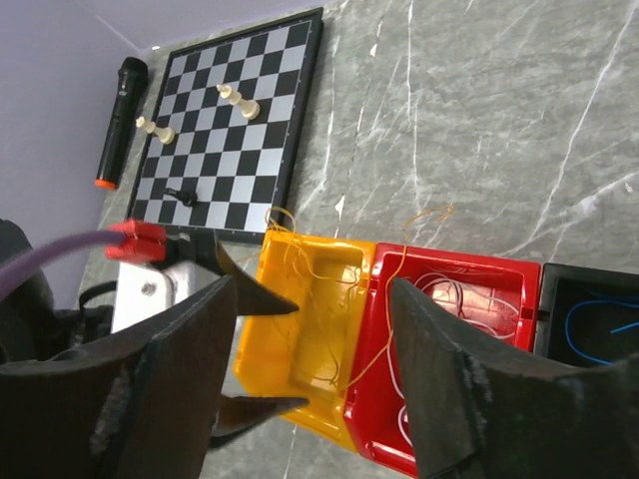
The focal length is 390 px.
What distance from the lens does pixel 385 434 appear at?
0.33 m

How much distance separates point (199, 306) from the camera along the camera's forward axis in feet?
0.36

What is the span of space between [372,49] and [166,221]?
1.205 ft

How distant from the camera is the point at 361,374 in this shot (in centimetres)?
30.1

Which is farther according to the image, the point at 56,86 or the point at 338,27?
the point at 56,86

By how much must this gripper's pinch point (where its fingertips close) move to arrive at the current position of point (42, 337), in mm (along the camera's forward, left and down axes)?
(55, 144, 34)

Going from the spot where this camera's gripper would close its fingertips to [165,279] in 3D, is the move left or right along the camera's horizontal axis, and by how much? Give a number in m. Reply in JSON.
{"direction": "left", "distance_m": 0.066}

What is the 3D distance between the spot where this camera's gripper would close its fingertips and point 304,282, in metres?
0.27

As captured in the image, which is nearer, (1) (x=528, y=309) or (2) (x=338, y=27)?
(1) (x=528, y=309)

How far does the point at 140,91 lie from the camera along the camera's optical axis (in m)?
0.71

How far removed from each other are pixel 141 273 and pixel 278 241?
203mm

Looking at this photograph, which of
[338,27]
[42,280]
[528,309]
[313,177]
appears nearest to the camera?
[42,280]

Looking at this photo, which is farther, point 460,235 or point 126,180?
point 126,180

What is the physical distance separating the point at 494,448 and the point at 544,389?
24 millimetres

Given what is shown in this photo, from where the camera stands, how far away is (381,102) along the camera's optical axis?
1.463 feet

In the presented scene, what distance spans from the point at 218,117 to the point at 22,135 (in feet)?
1.16

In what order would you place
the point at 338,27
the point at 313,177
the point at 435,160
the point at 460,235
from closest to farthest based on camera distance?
the point at 460,235, the point at 435,160, the point at 313,177, the point at 338,27

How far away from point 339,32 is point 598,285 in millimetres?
423

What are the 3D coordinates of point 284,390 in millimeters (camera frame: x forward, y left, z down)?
(401, 44, 157)

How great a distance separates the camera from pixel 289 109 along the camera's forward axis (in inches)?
19.32

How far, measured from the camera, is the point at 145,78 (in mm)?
716

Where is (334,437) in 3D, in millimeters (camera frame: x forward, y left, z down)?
(343, -7, 176)

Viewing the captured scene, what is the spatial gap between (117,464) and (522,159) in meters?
0.37

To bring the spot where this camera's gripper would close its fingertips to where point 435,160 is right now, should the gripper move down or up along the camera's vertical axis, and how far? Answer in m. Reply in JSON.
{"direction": "up", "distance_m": 0.096}

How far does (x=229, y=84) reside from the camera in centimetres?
56.6

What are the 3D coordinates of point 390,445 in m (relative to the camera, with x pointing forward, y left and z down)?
(0.313, -0.052, 0.167)

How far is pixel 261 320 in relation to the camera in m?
0.38
